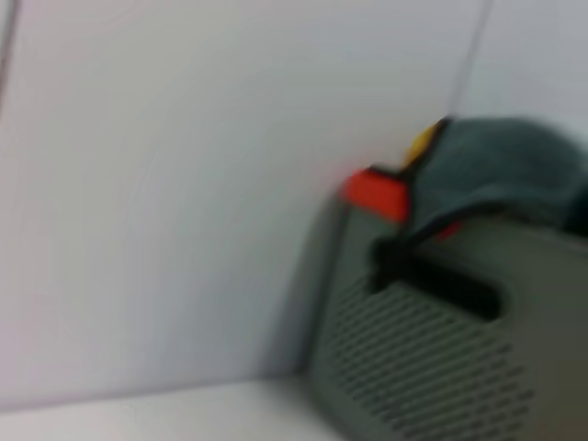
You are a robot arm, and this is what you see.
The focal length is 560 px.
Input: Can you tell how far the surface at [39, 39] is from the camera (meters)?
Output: Roughly 0.294 m from the viewpoint.
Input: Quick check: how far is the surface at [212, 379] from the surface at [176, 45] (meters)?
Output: Roughly 0.250 m in a straight line.
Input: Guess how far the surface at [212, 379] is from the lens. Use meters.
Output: Looks like 0.438 m.
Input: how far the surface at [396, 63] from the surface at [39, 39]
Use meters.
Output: My estimate is 0.260 m.
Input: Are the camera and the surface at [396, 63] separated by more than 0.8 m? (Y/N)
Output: N
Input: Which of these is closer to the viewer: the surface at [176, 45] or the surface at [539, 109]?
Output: The nearer one is the surface at [176, 45].
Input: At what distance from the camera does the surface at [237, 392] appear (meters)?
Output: Estimated at 0.439 m.
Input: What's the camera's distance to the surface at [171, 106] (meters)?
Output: Around 0.346 m.
